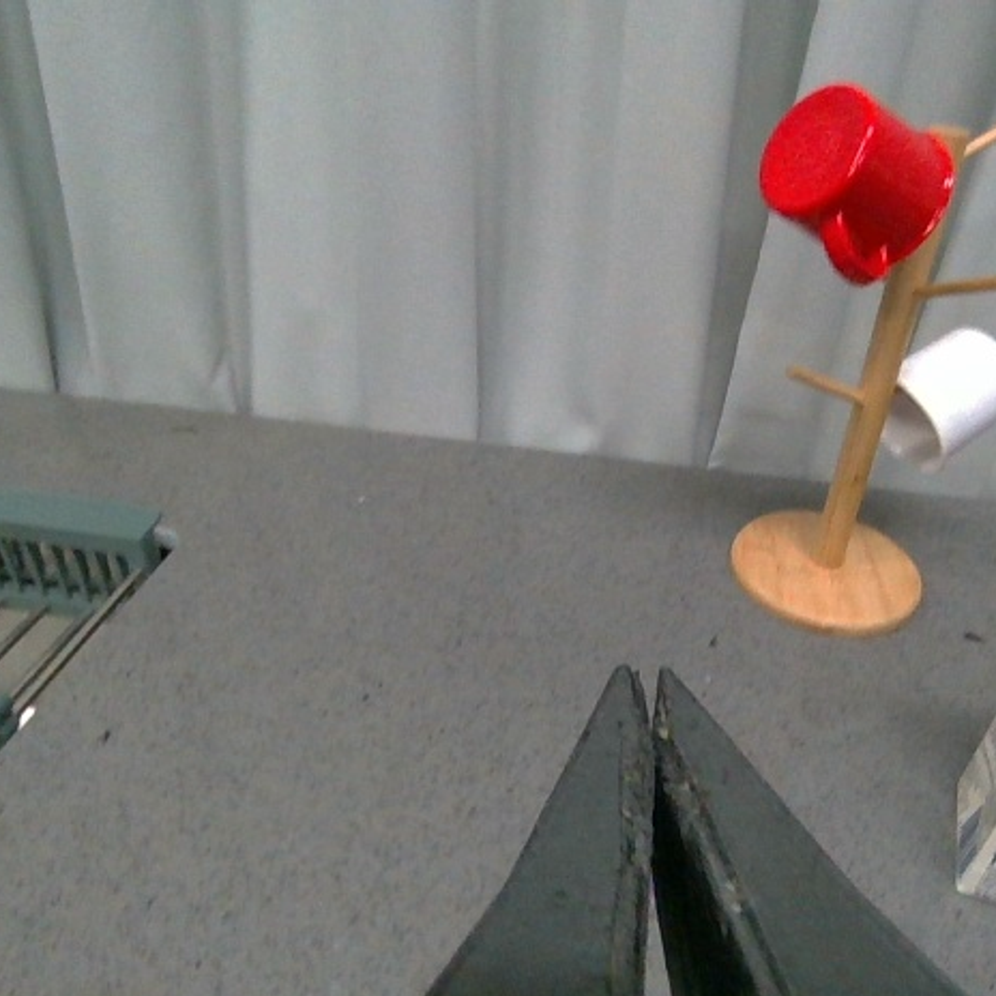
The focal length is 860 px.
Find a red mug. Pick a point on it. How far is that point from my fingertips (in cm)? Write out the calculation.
Where the fingertips would meet: at (639, 684), depth: about 10.2 cm
Red mug: at (846, 170), depth: about 39.3 cm
Ahead = object depth - fingertip depth = 39.3 - 10.2 = 29.1 cm
Right of the fingertips: about 12.5 cm
Down from the fingertips: about -18.4 cm
Straight-line distance = sqrt(ahead^2 + right^2 + down^2) = sqrt(29.1^2 + 12.5^2 + (-18.4)^2) = 36.6 cm
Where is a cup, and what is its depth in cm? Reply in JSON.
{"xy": [956, 385], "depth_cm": 50.7}
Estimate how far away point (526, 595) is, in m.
0.57
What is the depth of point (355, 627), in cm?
52.9
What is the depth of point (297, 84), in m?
0.60
